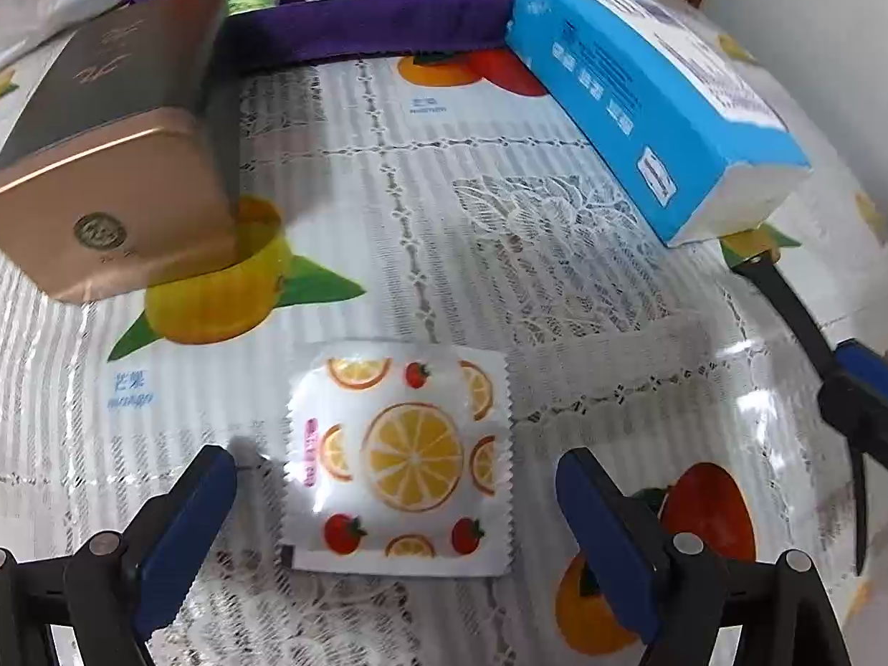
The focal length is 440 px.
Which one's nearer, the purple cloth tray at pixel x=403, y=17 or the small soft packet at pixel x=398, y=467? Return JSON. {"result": "small soft packet"}
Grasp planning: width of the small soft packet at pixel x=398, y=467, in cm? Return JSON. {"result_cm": 6}
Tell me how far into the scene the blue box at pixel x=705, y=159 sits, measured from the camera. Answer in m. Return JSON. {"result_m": 0.12}
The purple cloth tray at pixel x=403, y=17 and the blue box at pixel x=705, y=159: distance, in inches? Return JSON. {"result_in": 6}
